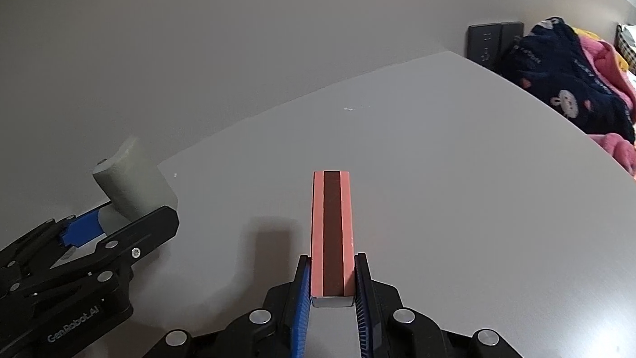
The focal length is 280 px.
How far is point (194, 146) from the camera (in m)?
0.288
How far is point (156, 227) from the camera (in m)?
0.124
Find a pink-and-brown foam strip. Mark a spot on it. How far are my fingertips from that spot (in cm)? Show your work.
Where the fingertips would meet: at (335, 271), depth ≈ 12.9 cm
Pink-and-brown foam strip: at (332, 225), depth ≈ 12.3 cm
Forward = object depth - fingertip depth = 12.3 - 12.9 = -0.6 cm
Right of the fingertips ≈ -0.2 cm
Down from the fingertips ≈ -2.3 cm
Distance = √(forward² + right² + down²) = √((-0.6)² + (-0.2)² + (-2.3)²) = 2.4 cm
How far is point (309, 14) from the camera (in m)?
0.246
